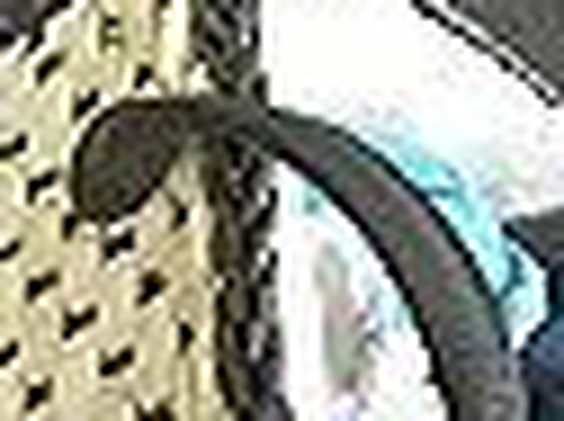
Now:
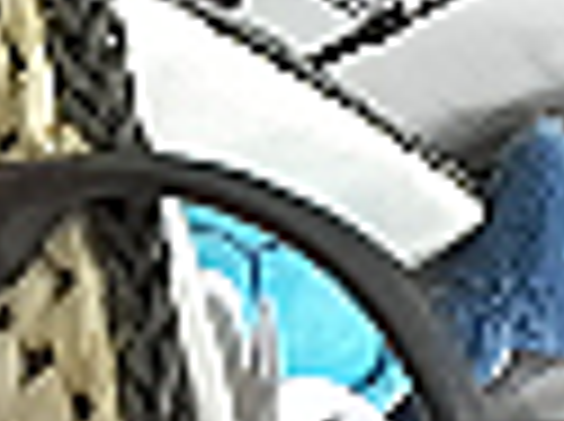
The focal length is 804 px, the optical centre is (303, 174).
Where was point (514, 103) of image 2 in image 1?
out of view
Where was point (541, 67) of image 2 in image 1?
out of view
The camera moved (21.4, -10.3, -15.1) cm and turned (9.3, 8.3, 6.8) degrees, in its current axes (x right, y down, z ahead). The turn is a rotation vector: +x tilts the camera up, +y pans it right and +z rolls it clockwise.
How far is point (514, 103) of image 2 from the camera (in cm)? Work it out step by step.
In image 1: out of view, so can't triangulate
Depth by eye ≈ 200.4 cm
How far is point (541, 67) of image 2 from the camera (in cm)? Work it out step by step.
In image 1: out of view, so can't triangulate
Depth by eye ≈ 187.1 cm
